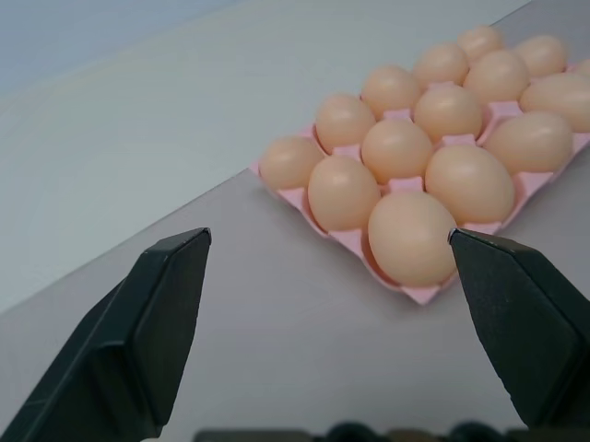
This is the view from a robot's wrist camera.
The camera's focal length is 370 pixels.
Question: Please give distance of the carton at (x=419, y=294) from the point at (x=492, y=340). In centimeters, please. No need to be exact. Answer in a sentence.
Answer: From the carton at (x=419, y=294) to the point at (x=492, y=340) it is 8 centimeters.

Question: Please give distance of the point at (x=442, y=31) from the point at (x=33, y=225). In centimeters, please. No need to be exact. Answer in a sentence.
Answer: From the point at (x=442, y=31) to the point at (x=33, y=225) it is 45 centimeters.

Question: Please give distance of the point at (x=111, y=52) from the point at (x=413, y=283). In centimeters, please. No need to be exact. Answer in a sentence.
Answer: From the point at (x=111, y=52) to the point at (x=413, y=283) it is 56 centimeters.

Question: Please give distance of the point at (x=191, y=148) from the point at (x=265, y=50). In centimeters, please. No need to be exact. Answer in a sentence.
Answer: From the point at (x=191, y=148) to the point at (x=265, y=50) it is 21 centimeters.

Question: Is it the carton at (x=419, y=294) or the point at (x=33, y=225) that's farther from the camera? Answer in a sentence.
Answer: In terms of distance to the camera, between the carton at (x=419, y=294) and the point at (x=33, y=225) the larger belongs to the point at (x=33, y=225).

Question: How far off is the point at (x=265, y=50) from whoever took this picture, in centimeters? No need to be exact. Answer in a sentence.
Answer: The camera is separated from the point at (x=265, y=50) by 45 centimeters.

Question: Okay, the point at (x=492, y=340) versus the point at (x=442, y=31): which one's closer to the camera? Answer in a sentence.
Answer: Looking at the point at (x=492, y=340) and the point at (x=442, y=31), the camera sits closer to the point at (x=492, y=340).

